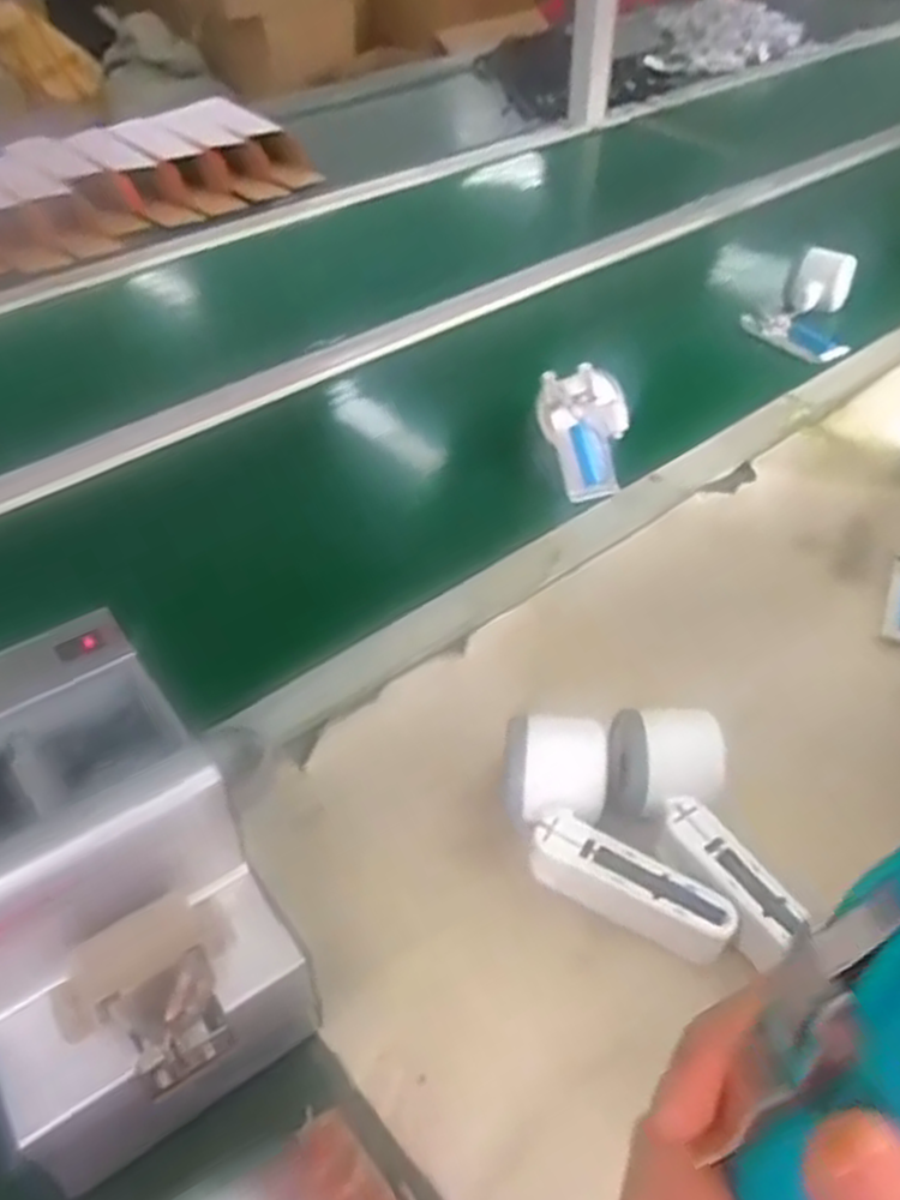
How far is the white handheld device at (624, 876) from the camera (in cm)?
47.7
